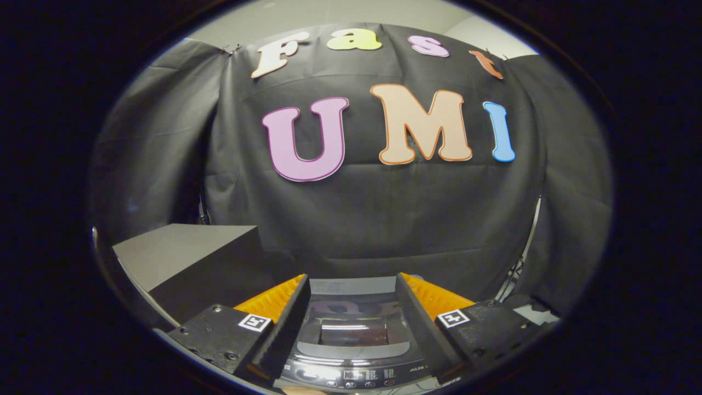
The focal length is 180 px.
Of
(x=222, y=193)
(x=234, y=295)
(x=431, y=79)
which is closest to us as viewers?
(x=234, y=295)

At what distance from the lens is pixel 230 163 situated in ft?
1.810

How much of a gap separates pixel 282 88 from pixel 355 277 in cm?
86.1

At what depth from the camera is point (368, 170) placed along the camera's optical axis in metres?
0.529

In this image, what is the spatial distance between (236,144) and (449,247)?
91.9 cm

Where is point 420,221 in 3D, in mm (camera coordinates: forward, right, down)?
(568, 217, 65)

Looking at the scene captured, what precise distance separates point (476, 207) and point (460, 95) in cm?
47.9

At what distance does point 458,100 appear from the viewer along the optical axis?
438 mm

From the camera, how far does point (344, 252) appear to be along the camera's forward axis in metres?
0.612

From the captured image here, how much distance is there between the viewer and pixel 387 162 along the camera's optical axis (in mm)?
489

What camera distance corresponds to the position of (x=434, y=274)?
2.039 feet

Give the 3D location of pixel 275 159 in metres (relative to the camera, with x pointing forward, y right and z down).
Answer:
(0.544, -0.268, -0.172)

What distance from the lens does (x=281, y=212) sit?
0.596 metres

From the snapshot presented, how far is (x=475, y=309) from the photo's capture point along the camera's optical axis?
0.061 metres

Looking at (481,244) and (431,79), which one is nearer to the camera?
(431,79)

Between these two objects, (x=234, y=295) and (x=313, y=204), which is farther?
(x=313, y=204)

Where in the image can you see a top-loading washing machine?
(351, 340)

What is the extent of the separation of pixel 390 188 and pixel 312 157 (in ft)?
0.882
